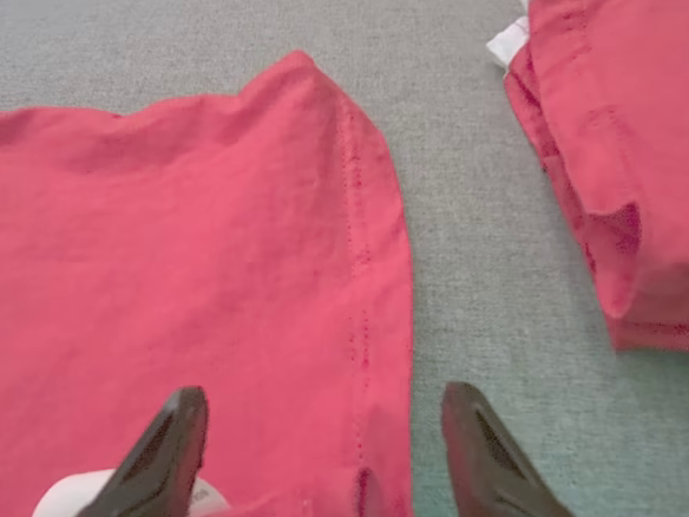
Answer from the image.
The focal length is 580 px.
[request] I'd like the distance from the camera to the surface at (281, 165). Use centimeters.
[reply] Approximately 18.5 centimeters.
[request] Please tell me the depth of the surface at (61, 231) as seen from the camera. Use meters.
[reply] 0.184 meters, roughly.
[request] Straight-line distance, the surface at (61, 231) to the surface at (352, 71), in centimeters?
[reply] It comes to 12.5 centimeters.
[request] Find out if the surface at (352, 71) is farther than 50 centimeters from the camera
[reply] No.
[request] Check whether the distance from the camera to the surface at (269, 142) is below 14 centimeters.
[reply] No.
